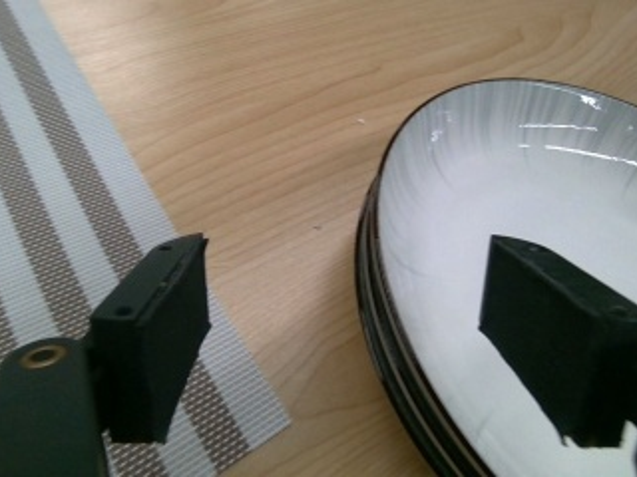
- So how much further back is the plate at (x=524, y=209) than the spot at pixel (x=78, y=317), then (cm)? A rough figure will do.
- 4 centimeters
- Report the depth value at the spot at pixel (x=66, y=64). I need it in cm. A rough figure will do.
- 20 centimeters
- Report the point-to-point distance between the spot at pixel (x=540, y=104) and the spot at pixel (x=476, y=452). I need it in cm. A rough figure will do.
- 15 centimeters
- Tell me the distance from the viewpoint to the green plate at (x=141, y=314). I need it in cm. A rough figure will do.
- I don't see the green plate anywhere in the frame.
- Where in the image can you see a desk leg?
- I can't spot any desk leg.
